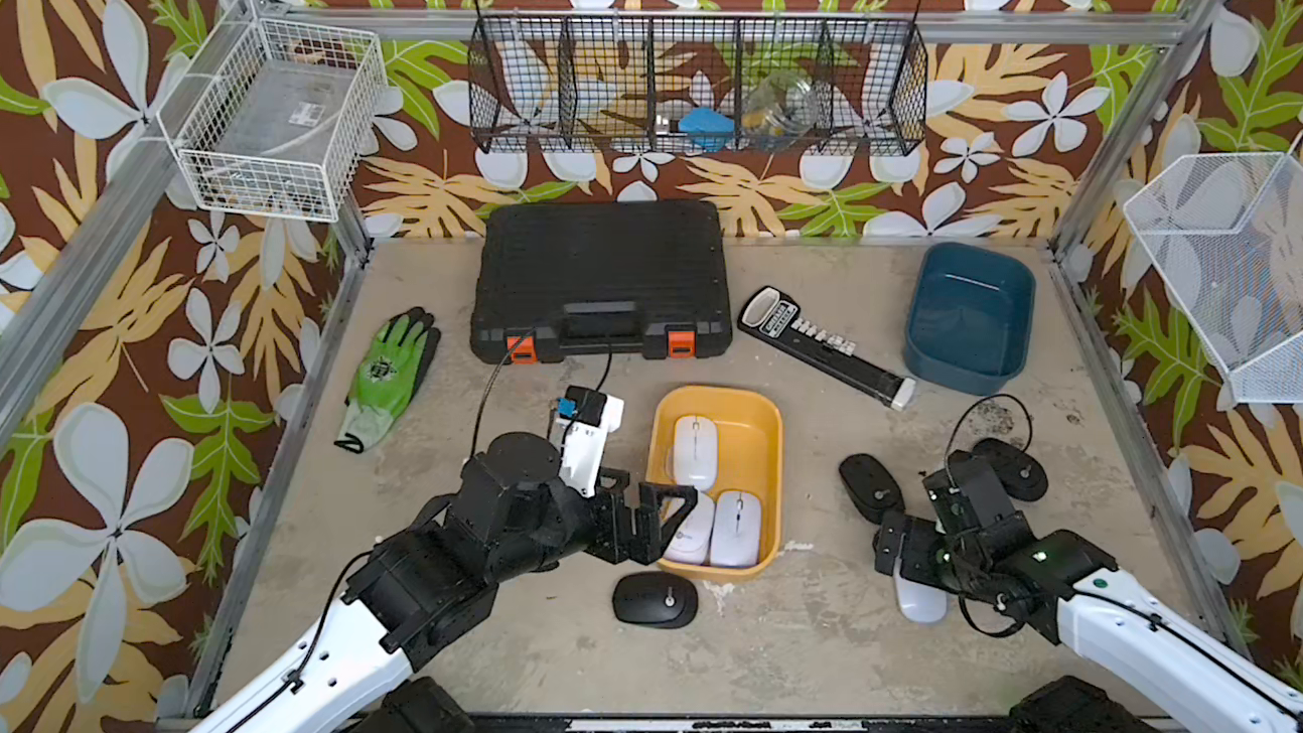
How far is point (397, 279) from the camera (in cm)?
117.9
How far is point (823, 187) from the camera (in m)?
1.19
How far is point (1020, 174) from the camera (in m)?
1.16
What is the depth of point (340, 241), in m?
1.23
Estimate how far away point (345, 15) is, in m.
0.93
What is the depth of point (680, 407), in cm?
97.2
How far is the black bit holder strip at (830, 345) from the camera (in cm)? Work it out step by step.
Edges: (746, 303), (914, 387)
Real size ≈ 27.2 cm
Size in the image = √((914 - 746)² + (387 - 303)²) = 188 px
Focal length ≈ 740 px
Depth = focal length × real size / size in the image = 740 × 27.2 / 188 = 107.1 cm
